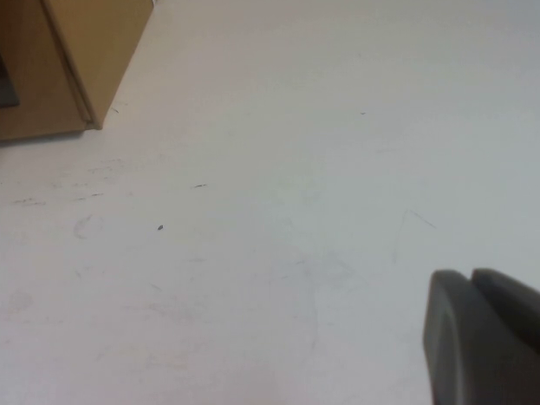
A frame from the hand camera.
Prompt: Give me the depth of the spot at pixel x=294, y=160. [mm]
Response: 397 millimeters or so.

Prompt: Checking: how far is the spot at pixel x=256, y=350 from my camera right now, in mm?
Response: The camera is 271 millimeters from the spot at pixel x=256, y=350.

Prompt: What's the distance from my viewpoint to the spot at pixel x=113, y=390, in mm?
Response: I'd estimate 262 millimeters.

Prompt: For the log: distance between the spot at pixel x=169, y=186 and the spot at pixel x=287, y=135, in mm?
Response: Straight line: 105 millimeters.

